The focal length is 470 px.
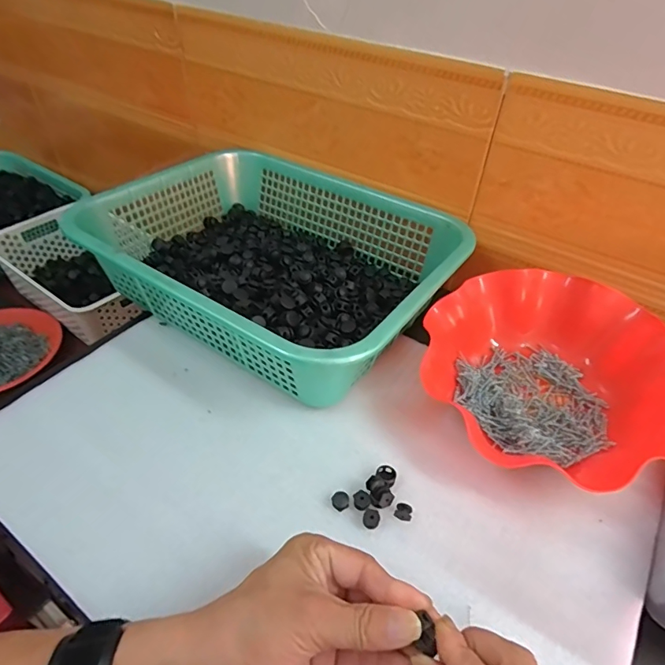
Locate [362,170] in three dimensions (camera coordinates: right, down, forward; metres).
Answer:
(0.038, -0.210, 0.605)

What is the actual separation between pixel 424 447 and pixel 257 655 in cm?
22.8

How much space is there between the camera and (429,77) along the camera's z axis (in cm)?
48.9

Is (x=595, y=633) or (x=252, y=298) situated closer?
(x=595, y=633)

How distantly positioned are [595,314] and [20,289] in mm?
907

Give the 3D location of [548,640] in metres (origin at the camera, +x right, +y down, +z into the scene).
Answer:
(0.145, 0.206, 0.312)

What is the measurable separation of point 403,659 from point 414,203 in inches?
18.17

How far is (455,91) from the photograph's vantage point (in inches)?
19.02

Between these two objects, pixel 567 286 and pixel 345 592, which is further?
pixel 567 286

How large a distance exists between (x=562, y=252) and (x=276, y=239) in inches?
13.86

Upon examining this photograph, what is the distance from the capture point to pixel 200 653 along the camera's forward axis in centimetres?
24.8

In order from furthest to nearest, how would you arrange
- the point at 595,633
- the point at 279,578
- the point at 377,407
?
1. the point at 377,407
2. the point at 595,633
3. the point at 279,578

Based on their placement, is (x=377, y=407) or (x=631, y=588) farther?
(x=377, y=407)

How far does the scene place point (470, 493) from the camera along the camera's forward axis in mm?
391

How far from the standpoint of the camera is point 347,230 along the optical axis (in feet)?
2.07

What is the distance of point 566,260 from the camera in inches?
20.26

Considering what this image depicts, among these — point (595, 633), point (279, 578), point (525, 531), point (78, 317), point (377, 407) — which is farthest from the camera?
point (78, 317)

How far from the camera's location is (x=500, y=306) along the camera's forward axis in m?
0.50

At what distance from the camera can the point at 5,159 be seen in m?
1.08

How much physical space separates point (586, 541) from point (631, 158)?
0.34 metres

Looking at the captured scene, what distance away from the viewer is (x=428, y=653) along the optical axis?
0.25 metres

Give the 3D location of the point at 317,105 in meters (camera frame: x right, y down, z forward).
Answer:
(-0.018, -0.279, 0.575)

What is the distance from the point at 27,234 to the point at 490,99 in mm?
840
